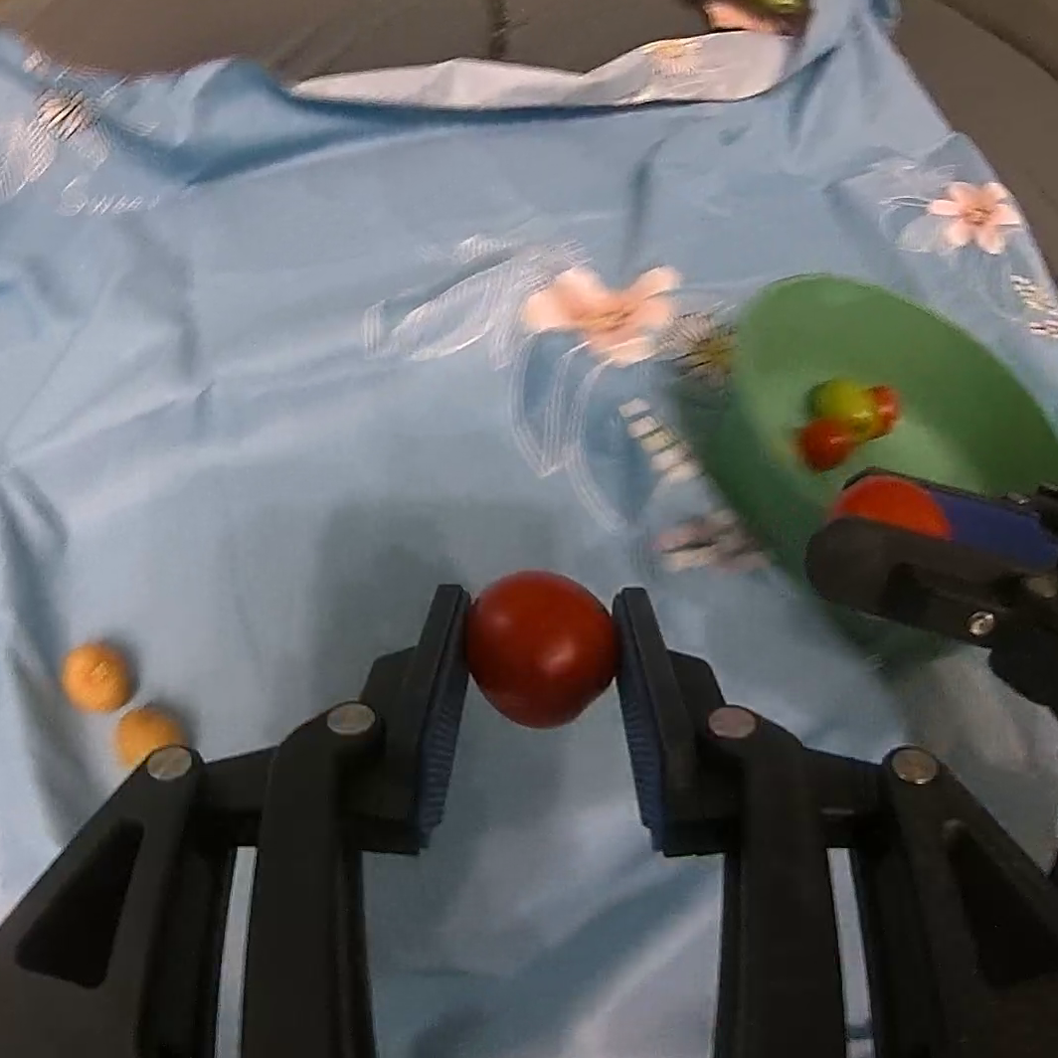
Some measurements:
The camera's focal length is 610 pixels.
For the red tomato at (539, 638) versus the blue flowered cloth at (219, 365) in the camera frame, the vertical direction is down.
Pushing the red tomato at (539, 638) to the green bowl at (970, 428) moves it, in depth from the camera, farther
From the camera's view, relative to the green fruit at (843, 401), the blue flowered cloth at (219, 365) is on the left.
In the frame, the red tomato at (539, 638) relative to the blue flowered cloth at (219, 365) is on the right.
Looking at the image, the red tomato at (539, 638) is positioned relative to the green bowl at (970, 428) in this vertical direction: down.
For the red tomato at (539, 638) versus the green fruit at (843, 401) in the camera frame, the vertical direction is down.
